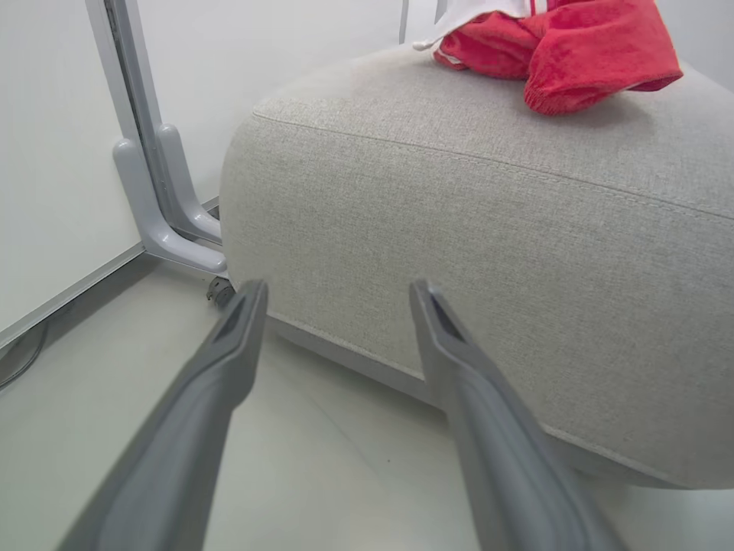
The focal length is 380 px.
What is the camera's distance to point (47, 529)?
353 mm

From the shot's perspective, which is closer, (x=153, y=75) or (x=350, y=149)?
(x=350, y=149)

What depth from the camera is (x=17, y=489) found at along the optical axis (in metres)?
0.376

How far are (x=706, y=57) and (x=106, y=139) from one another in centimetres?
149.9

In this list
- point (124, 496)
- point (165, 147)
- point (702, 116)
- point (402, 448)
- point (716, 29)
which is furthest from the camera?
point (716, 29)

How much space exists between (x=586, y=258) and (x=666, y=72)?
140 millimetres

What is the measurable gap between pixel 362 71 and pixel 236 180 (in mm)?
174

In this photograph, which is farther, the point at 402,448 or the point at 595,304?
the point at 402,448

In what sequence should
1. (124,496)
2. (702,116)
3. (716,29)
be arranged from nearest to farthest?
(124,496) → (702,116) → (716,29)

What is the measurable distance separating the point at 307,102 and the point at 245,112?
45.7 cm

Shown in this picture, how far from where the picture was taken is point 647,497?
0.409 m

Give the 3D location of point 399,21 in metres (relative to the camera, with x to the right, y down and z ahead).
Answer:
(0.116, -0.889, 1.269)

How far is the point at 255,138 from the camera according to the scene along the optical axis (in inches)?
13.66

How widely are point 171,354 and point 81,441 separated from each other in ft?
0.480

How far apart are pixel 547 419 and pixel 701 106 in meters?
0.301

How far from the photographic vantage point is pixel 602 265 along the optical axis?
253 mm

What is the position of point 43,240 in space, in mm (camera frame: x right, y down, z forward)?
(-418, -45, 451)

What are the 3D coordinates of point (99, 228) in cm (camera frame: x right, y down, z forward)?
(-39.1, -6.9, 52.0)

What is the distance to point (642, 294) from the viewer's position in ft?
0.817

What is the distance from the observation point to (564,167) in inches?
10.16

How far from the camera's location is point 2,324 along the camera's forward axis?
1.425 ft

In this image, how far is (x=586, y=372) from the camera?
0.960 feet

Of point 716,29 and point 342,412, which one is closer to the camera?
point 342,412
